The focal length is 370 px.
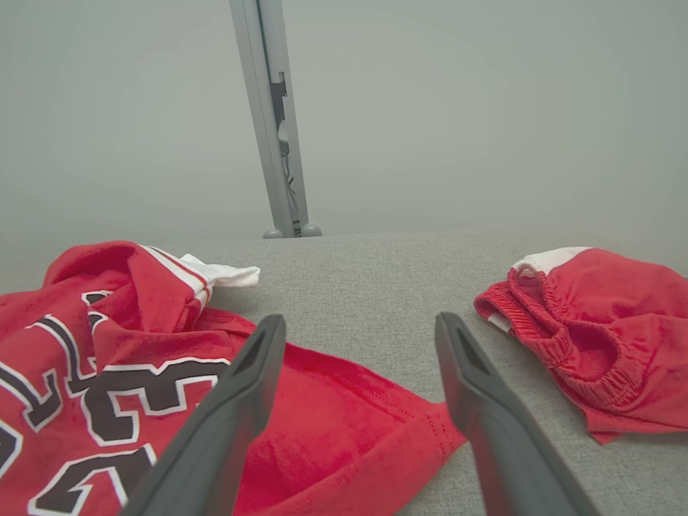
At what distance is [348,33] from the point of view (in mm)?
583

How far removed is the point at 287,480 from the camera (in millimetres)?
159

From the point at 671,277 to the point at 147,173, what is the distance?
2.404 feet

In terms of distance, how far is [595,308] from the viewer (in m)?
0.24

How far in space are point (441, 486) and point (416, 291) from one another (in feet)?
0.54

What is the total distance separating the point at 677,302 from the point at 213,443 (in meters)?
0.30

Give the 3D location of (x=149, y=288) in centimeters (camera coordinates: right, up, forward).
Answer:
(-11.1, -1.8, 21.6)

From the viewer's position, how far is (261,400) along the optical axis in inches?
3.15

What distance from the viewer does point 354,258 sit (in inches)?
14.69

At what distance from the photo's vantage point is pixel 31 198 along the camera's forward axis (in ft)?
2.28

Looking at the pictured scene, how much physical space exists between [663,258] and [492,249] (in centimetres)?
66.3

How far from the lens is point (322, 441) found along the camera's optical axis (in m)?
0.17

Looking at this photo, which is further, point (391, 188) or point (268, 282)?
point (391, 188)

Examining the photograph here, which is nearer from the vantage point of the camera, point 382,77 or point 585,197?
point 382,77

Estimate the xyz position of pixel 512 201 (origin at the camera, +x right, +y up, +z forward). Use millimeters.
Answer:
(321, 108, 715)

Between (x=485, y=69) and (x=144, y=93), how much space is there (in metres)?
0.54

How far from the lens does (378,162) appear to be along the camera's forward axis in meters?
0.68

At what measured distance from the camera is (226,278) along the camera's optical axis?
0.27 metres

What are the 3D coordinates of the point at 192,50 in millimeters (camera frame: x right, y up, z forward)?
(-225, 308, 585)

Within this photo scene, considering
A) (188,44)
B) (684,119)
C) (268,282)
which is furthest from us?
(684,119)

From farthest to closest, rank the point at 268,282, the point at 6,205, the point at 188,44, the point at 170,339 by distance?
the point at 6,205 > the point at 188,44 > the point at 268,282 > the point at 170,339

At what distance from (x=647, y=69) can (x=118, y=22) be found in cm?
81.5
